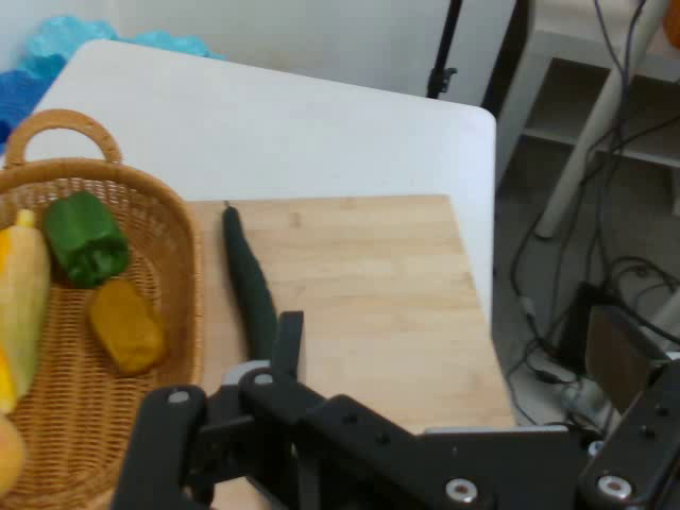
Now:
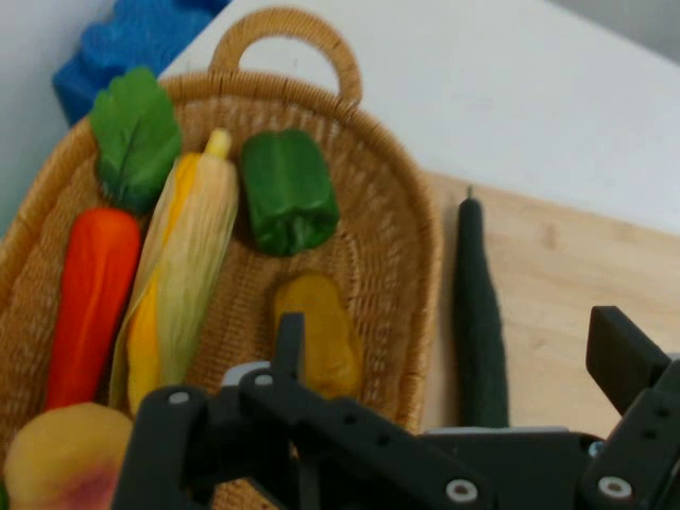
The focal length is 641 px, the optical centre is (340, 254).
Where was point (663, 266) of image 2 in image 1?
[378, 218]
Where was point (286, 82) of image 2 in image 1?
[64, 161]
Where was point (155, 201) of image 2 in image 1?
out of view
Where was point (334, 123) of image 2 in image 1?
[109, 181]
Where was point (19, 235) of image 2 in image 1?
out of view
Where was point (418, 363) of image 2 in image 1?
[196, 311]
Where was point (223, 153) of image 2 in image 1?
[29, 223]
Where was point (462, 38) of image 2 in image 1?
[207, 108]
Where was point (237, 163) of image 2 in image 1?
[41, 228]
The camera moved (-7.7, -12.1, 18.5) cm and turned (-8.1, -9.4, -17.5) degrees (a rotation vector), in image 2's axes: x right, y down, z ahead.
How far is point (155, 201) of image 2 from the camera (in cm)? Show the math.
Same point in image 1: out of view, so can't triangulate
Estimated depth ≈ 46.4 cm
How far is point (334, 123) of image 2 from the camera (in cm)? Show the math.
Same point in image 1: (109, 181)
Lens distortion: small
Corrected for the turn = (109, 181) rotated by (8.1, 9.4, 17.5) degrees = (261, 43)
Shift in y = 43 - 123 = -80 px
Pixels from centre = 43 - 254 = -211 px
Depth = (focal length × move down - pixels from centre × move ahead) / shift = (641 × (-12.1) - (-211) × 18.5) / (-80) = (-7756.1 - (-3903.5)) / (-80) = -3852.6 / (-80) = 48.2 cm
